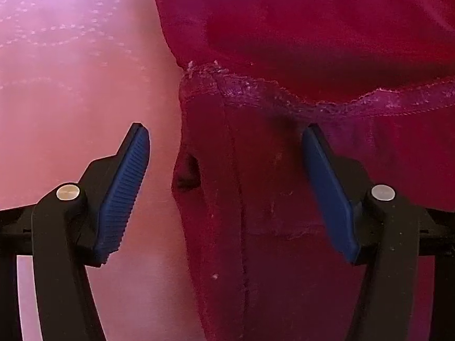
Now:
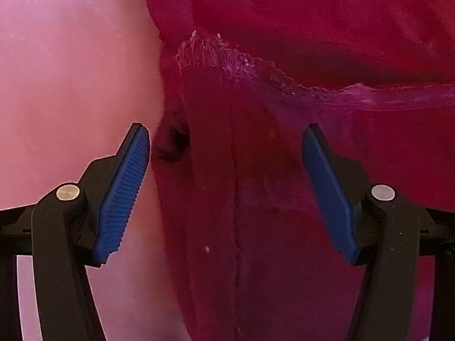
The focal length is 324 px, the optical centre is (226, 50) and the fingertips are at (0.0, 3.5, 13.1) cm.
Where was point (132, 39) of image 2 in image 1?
[154, 69]
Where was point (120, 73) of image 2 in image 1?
[142, 105]
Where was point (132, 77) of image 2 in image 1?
[154, 108]
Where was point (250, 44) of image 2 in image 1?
[263, 61]
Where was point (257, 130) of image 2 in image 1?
[262, 155]
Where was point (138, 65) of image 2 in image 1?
[160, 95]
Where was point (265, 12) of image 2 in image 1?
[279, 24]
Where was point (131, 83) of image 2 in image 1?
[154, 114]
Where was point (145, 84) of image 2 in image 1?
[166, 113]
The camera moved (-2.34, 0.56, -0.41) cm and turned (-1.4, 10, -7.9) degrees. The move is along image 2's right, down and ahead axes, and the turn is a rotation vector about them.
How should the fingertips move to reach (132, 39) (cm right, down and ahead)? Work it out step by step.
In image 1: (154, 69)
Lens distortion: small
Corrected for the turn = (154, 69) rotated by (1.4, -10, 7.9) degrees = (90, 47)
Parallax in x = 90 − 132 = -42 px
Pixels from centre = 90 − 226 = -136 px
Depth = (focal length × move right − pixels from centre × move ahead) / parallax = (324 × (-2.34) − (-136) × (-0.41)) / (-42) = (-758.16 − 55.76) / (-42) = -813.92 / (-42) = 19.4 cm
Right of the camera ≈ -5.8 cm
Down from the camera ≈ -0.7 cm
From the fingertips = (right, down, depth) − fingertips = (-5.8, -0.7, 19.4) − (0.0, 3.5, 13.1) = (-5.8, -4.2, 6.3) cm
Would the fingertips close on that exact spot? no
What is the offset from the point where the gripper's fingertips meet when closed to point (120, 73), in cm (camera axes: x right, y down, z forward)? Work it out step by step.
In image 1: (142, 105)
Lens distortion: small
Corrected for the turn = (142, 105) rotated by (1.4, -10, 7.9) degrees = (72, 83)
Parallax in x = 72 − 120 = -48 px
Pixels from centre = 72 − 226 = -154 px
Depth = (focal length × move right − pixels from centre × move ahead) / parallax = (324 × (-2.34) − (-154) × (-0.41)) / (-48) = (-758.16 − 63.14) / (-48) = -821.3 / (-48) = 17.1 cm
Right of the camera ≈ -5.9 cm
Down from the camera ≈ 1.2 cm
From the fingertips = (right, down, depth) − fingertips = (-5.9, 1.2, 17.1) − (0.0, 3.5, 13.1) = (-5.9, -2.3, 4.0) cm
Would the fingertips close on that exact spot? no
